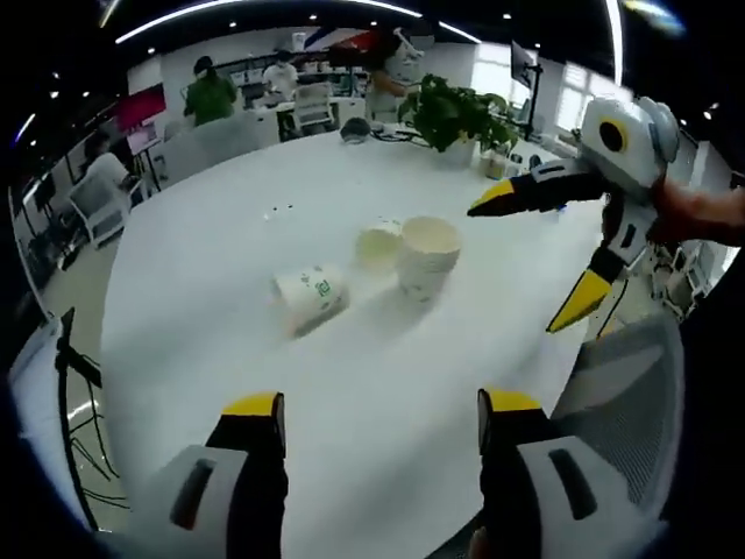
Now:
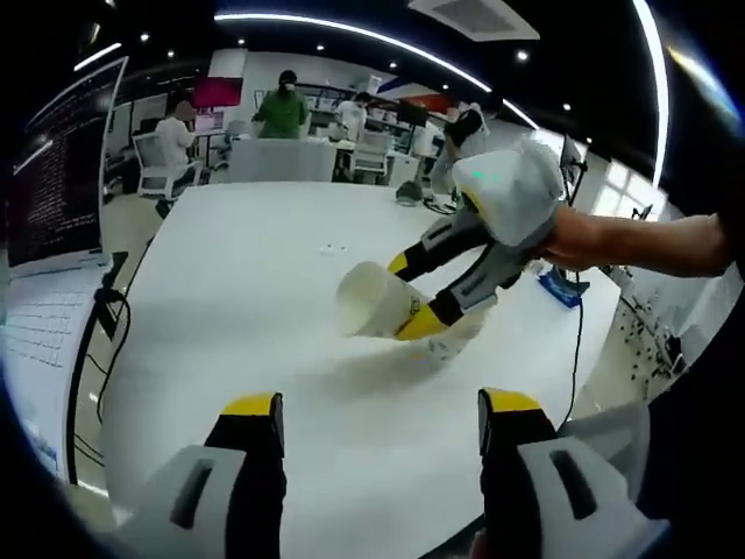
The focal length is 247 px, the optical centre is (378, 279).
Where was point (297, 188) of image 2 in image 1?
[238, 163]
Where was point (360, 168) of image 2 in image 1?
[306, 123]
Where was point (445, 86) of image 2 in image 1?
[373, 23]
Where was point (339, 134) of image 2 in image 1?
[275, 99]
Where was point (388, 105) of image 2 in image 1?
[319, 56]
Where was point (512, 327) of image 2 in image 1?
[500, 241]
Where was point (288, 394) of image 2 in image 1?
[266, 388]
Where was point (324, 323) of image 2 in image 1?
[286, 294]
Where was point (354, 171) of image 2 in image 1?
[301, 128]
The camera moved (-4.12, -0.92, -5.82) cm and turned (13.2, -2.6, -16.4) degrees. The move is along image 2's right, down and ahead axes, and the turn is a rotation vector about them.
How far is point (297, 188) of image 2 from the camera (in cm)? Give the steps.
In image 1: (238, 163)
Lens distortion: too large to triangulate
Depth by eye ~ 94.1 cm
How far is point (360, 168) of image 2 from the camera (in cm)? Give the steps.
In image 1: (306, 123)
Lens distortion: too large to triangulate
Depth by eye ~ 293.1 cm
